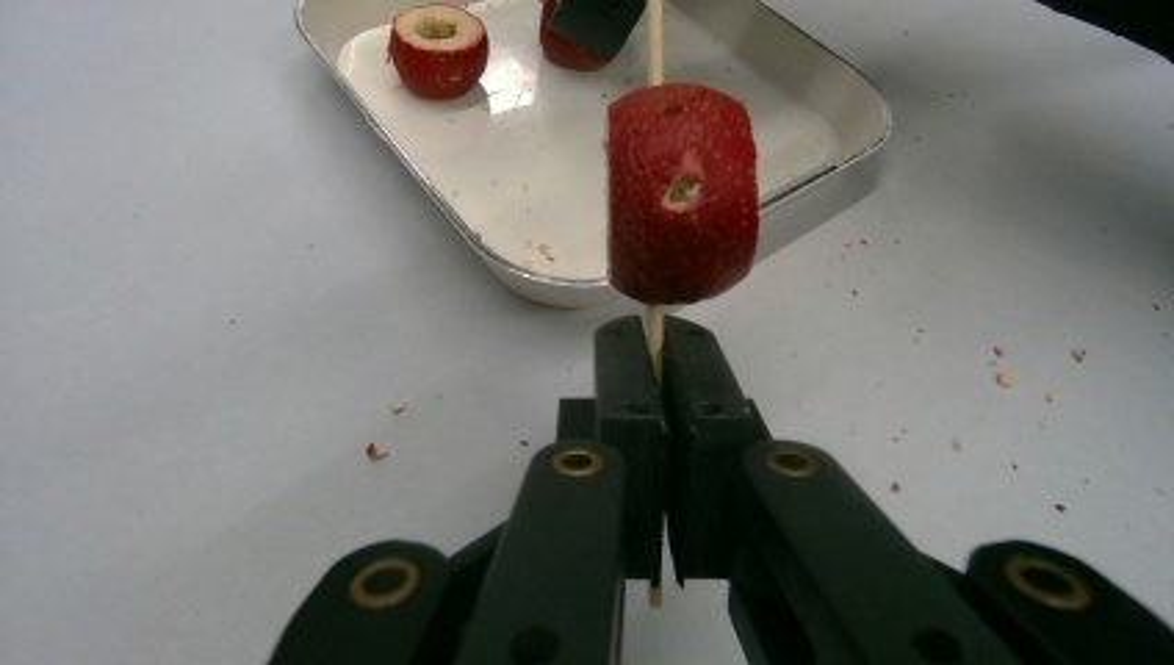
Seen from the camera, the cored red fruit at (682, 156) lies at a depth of 68 mm.
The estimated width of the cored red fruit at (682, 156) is 17 mm.
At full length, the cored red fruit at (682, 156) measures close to 26 mm.
